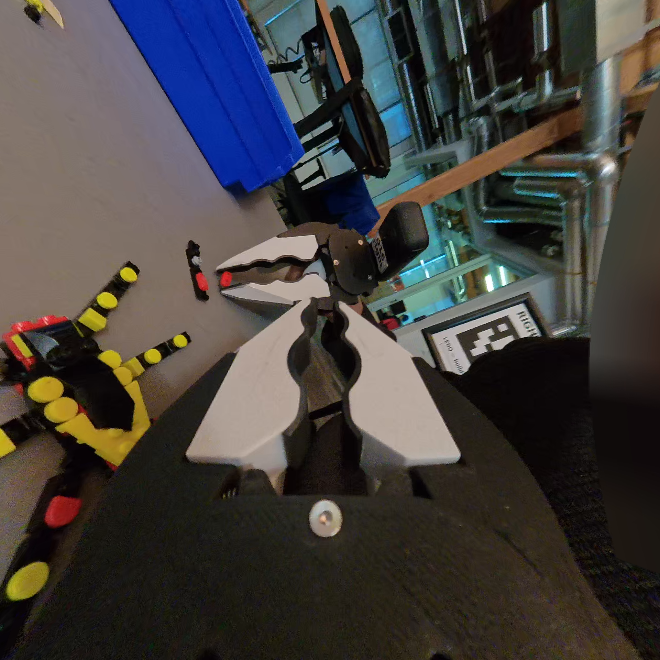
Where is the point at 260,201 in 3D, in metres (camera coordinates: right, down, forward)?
(-0.122, -0.224, 0.482)

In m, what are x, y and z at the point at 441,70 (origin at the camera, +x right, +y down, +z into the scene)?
(1.632, -3.807, 4.065)

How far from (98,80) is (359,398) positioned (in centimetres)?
30.1

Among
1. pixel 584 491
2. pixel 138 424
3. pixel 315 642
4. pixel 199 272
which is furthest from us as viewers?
pixel 199 272

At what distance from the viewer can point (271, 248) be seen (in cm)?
26.0

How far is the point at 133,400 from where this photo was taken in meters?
0.117

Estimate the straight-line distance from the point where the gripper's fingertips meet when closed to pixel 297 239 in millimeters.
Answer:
146

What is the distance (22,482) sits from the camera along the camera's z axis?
9.1 cm

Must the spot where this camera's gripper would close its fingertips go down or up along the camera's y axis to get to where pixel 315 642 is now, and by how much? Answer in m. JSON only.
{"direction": "down", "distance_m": 0.057}

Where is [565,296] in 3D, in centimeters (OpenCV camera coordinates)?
(232.8, -33.2, 273.9)

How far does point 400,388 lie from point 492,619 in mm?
49

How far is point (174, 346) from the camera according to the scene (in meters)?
0.167

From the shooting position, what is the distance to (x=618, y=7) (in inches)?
64.44

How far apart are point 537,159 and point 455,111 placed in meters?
2.724

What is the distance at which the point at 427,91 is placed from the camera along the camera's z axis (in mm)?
4559

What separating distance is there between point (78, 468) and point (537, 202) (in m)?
3.847

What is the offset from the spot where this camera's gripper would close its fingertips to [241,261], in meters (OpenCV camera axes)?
(-0.079, -0.046, 0.094)

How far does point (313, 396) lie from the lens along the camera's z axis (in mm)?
488

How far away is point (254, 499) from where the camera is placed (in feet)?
0.173

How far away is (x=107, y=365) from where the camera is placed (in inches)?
4.31

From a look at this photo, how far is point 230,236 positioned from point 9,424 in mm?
265

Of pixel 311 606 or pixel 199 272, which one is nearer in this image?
pixel 311 606

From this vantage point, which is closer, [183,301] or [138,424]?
[138,424]

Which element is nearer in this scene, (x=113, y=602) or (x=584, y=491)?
(x=113, y=602)

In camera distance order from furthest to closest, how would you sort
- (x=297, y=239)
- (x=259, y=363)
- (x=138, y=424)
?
(x=297, y=239) > (x=138, y=424) > (x=259, y=363)

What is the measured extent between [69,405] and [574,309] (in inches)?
138.96

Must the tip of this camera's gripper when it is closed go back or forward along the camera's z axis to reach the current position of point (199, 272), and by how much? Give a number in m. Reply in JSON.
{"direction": "forward", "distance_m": 0.067}
